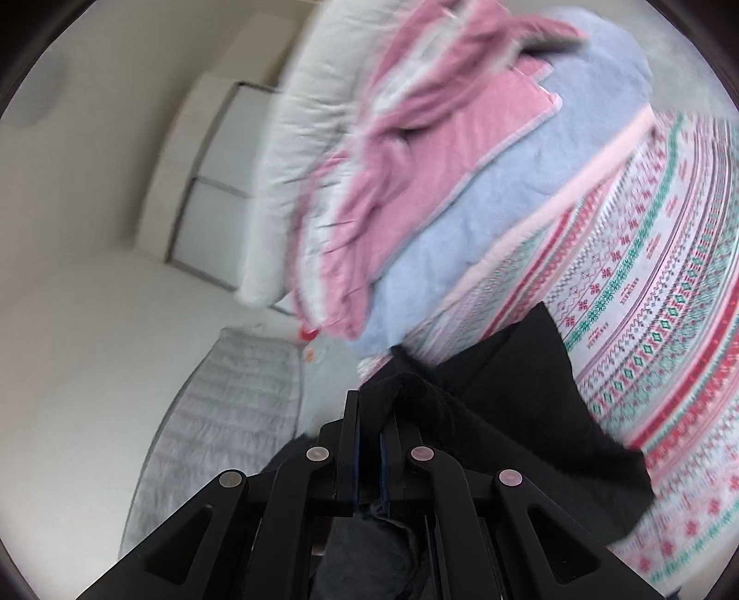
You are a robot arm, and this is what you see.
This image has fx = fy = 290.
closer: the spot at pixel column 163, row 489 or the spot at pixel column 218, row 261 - The spot at pixel column 163, row 489.
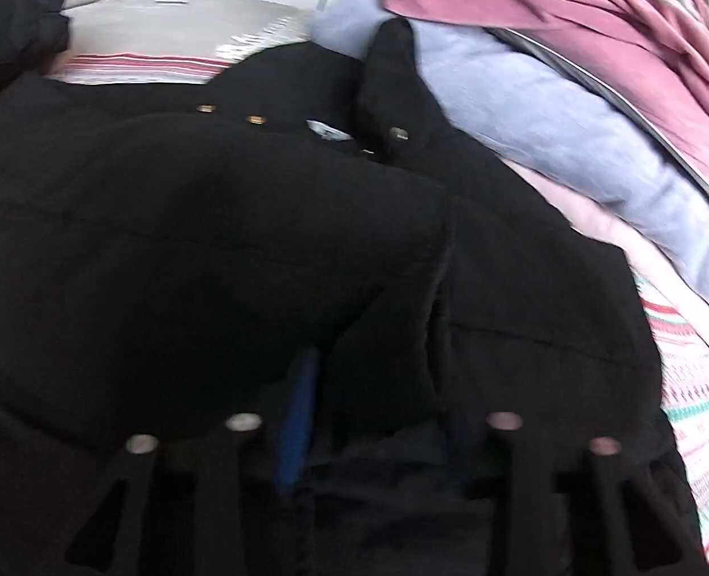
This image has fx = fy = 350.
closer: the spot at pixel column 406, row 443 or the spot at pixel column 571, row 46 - The spot at pixel column 406, row 443.
